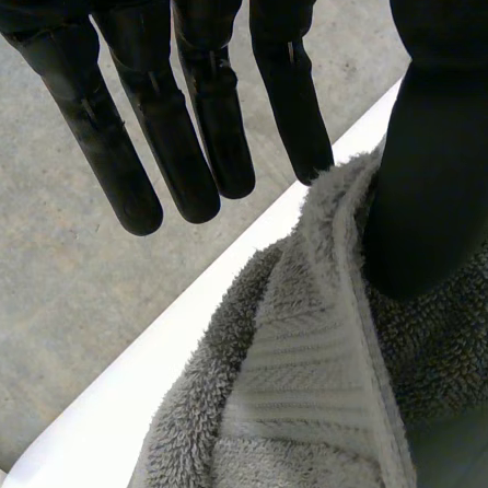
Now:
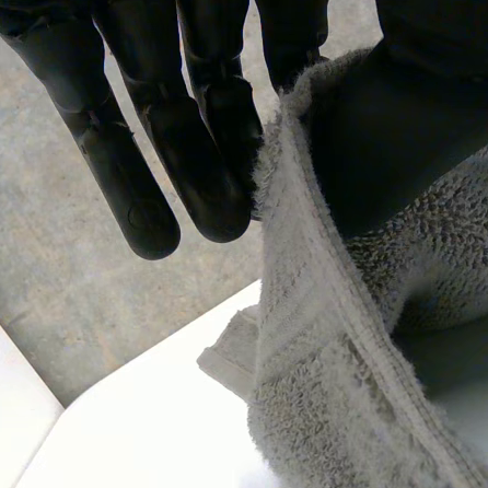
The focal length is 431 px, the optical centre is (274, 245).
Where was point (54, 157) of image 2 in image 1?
out of view
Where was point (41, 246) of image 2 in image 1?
out of view
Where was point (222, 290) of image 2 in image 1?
[146, 314]
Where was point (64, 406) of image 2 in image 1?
[5, 470]
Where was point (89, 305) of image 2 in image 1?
[9, 363]
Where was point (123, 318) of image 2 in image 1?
[49, 367]
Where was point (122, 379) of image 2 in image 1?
[60, 428]
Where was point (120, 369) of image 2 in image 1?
[59, 417]
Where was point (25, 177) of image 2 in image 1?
out of view
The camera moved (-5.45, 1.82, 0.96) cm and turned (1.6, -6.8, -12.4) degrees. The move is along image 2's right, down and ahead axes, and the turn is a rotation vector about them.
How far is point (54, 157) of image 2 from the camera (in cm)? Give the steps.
In image 1: out of view, so can't triangulate
Depth by eye ≈ 57.4 cm
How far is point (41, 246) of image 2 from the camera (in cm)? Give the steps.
In image 1: out of view, so can't triangulate
Depth by eye ≈ 58.2 cm
